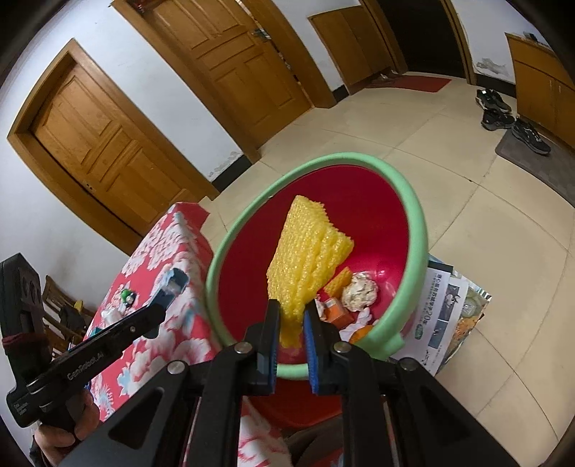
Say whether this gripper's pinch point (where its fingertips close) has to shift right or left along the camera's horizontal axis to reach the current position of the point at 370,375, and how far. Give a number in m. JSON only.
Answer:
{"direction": "right", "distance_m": 0.026}

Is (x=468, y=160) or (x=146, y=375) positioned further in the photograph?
(x=468, y=160)

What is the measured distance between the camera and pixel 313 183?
0.924ft

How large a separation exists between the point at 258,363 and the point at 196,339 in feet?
0.411

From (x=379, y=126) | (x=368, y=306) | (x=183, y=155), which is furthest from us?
(x=183, y=155)

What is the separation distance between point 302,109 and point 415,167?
1.497 meters

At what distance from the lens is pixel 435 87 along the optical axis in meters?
1.138

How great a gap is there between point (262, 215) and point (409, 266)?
21.8cm

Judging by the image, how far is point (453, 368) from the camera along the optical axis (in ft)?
0.885

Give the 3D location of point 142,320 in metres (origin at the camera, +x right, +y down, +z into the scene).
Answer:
(-0.119, 0.057, 0.144)

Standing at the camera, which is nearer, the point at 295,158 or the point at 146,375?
the point at 146,375

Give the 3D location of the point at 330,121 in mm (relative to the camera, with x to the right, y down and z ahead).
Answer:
(332, -1020, 1516)

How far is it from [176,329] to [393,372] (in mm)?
202

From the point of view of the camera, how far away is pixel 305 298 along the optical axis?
0.114m

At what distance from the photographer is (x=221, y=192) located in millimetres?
1725

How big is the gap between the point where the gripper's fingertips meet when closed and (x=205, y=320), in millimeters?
103

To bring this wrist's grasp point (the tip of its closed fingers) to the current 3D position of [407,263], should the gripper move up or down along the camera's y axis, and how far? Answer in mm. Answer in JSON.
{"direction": "up", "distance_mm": 27}

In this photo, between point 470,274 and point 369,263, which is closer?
point 369,263

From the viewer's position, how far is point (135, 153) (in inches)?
54.02

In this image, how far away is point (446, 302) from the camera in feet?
0.985

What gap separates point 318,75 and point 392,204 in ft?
6.342

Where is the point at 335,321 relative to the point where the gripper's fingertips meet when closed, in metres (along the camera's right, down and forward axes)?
(0.078, 0.085, 0.225)

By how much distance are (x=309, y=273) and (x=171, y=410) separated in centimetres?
9.0

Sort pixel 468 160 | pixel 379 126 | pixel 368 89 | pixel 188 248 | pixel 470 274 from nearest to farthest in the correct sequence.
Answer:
pixel 188 248 → pixel 470 274 → pixel 468 160 → pixel 379 126 → pixel 368 89

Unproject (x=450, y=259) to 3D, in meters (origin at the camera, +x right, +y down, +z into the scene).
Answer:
(0.523, 0.030, 0.574)

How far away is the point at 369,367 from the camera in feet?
0.210

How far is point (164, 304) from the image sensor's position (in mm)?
169
